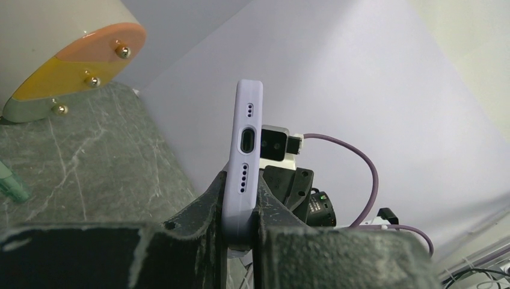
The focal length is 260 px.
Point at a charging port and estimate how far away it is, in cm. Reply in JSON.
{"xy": [248, 133], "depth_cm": 10.8}
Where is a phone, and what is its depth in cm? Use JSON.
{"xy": [239, 195], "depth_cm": 9.4}
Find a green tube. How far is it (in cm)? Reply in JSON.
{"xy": [15, 189], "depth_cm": 34.5}
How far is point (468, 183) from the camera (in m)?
0.759
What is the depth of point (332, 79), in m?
0.812
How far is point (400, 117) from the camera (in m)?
0.783
